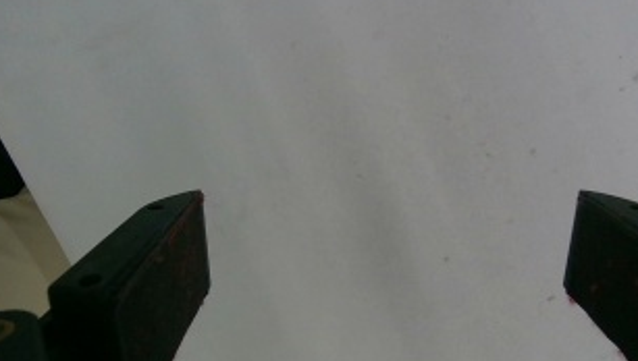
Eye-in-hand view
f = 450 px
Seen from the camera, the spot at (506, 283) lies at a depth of 21.4 cm.
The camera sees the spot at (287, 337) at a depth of 22.5 cm.
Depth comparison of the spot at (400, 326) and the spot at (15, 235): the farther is the spot at (15, 235).
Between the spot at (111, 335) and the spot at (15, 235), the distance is 35.8 cm.
